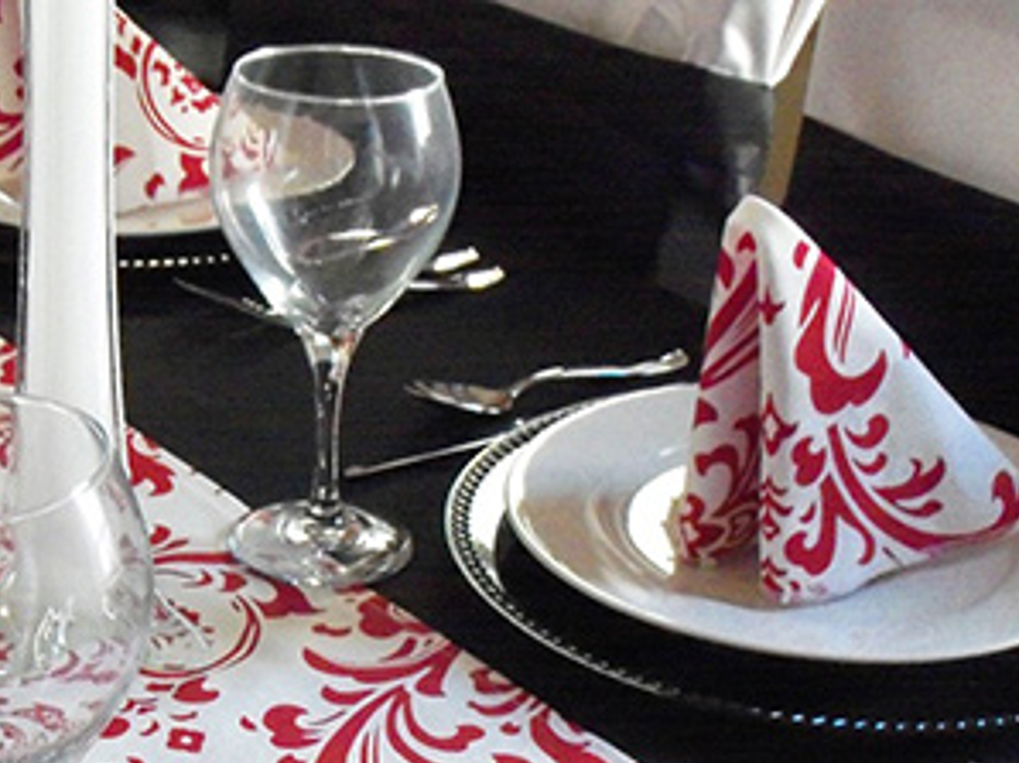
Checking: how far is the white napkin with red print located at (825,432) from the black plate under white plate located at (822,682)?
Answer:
0.1 metres.
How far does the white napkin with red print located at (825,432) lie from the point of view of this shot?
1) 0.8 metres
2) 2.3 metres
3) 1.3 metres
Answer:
3) 1.3 metres
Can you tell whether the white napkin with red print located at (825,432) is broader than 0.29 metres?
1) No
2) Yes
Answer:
1) No
